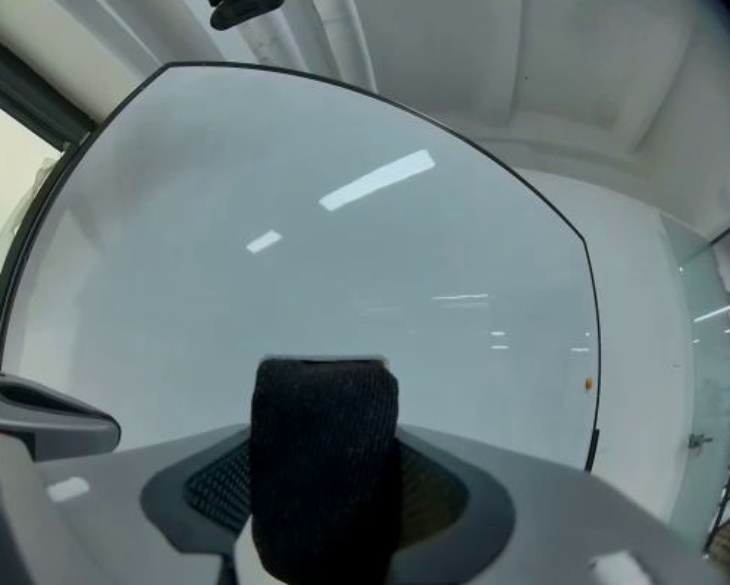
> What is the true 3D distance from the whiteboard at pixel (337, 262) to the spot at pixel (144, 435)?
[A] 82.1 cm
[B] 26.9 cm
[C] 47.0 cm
[B]
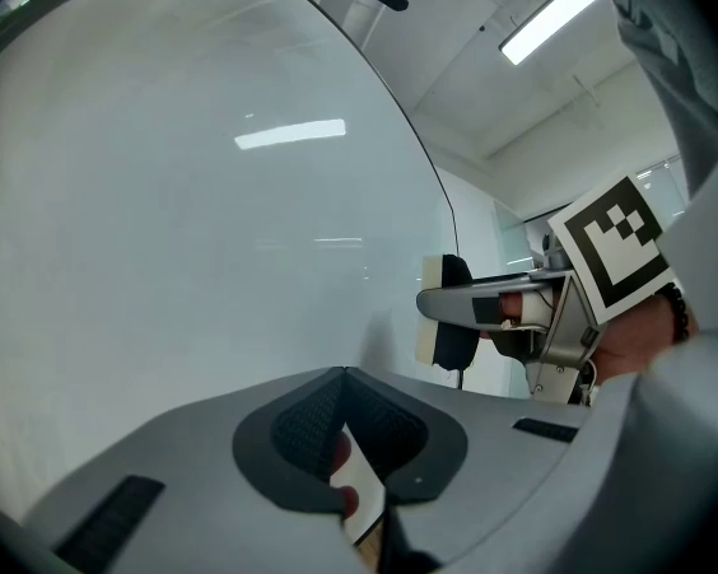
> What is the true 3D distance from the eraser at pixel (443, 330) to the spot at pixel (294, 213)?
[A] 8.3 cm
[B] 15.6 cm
[B]
